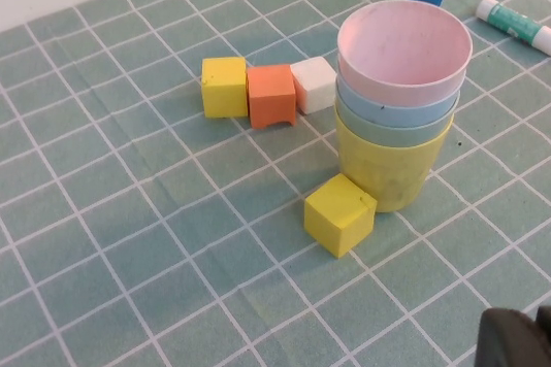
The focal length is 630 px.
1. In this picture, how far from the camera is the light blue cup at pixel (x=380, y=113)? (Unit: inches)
14.7 in
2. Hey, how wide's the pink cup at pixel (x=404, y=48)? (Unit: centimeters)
7.5 cm
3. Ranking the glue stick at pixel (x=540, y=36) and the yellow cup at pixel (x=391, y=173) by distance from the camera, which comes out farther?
the glue stick
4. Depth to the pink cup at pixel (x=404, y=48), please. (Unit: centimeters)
40.6 cm
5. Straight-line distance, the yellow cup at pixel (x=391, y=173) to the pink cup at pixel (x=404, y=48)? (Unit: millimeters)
81 mm
